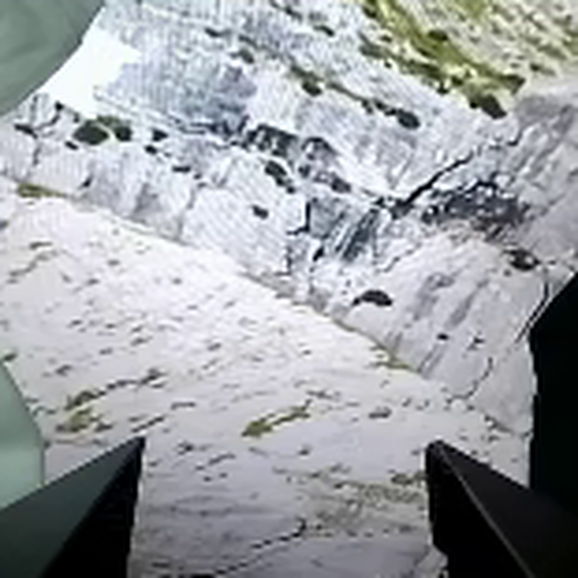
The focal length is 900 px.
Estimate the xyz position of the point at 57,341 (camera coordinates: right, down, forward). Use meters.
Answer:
(-0.086, 0.020, 0.332)

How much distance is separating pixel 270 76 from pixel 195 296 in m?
0.08

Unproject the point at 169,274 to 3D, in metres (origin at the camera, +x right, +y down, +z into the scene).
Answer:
(-0.044, -0.005, 0.328)

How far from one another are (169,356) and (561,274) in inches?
5.96

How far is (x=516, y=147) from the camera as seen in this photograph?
1.058 feet

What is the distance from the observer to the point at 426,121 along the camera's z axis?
317mm

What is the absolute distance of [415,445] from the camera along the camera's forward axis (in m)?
0.36

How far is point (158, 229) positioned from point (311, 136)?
0.06 m

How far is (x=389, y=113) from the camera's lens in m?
0.32

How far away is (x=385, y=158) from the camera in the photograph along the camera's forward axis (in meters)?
0.32

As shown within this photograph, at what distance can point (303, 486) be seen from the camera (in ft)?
1.21

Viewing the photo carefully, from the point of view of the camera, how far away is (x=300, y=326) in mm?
341

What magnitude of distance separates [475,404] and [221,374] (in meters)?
0.10

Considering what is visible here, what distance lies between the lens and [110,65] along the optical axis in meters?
0.30

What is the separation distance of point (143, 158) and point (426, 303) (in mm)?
119

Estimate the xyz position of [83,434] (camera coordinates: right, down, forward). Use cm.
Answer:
(-8.0, 5.7, 34.8)

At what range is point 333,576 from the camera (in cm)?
38.6

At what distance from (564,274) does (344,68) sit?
0.376 feet
